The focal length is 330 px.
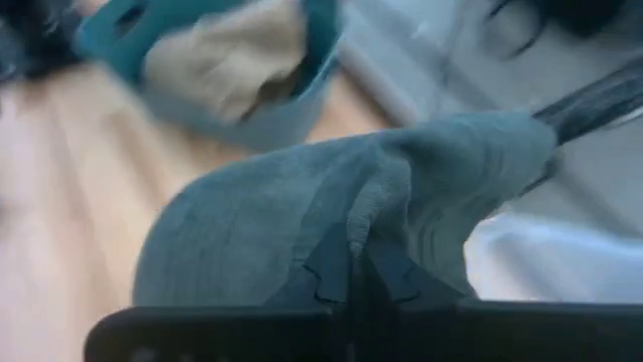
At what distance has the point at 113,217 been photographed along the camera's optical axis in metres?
0.374

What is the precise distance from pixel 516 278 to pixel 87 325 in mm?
448

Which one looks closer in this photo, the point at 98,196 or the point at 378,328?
the point at 378,328

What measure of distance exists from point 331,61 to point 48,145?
0.378 metres

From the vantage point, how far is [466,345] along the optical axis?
4.1 centimetres

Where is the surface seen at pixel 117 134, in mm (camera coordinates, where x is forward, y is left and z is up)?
(429, 267, 65)

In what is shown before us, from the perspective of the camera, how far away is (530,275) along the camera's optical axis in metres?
0.355

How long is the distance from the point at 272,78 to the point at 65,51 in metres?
0.360

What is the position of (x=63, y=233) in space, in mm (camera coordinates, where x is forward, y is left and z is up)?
(363, 286, -57)

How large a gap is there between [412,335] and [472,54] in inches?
72.61

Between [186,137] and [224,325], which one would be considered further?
[186,137]

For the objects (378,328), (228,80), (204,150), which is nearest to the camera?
(378,328)

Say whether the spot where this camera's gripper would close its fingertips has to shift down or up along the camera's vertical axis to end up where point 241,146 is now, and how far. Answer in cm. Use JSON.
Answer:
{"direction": "up", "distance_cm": 6.5}

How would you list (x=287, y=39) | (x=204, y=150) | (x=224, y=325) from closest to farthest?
(x=224, y=325)
(x=287, y=39)
(x=204, y=150)

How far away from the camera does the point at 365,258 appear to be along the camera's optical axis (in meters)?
0.084

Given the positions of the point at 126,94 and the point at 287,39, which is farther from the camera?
the point at 126,94

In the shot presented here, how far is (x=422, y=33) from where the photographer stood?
1.804 meters

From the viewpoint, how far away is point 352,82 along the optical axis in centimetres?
48.7

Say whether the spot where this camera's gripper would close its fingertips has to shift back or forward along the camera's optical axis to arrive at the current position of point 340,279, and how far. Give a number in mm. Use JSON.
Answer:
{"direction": "back", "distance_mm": 41}

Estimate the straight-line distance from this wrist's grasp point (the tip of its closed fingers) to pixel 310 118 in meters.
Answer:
0.309

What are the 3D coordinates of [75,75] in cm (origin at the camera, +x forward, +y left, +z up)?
(47.6, 35.8, 15.8)

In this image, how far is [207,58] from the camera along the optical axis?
34.9cm

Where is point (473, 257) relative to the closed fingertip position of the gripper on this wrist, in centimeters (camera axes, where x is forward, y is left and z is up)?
(25.3, -16.2, -6.5)

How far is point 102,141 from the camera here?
423 millimetres

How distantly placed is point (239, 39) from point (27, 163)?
31.0 centimetres

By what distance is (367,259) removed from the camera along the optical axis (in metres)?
0.082

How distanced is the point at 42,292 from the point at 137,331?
40.9 cm
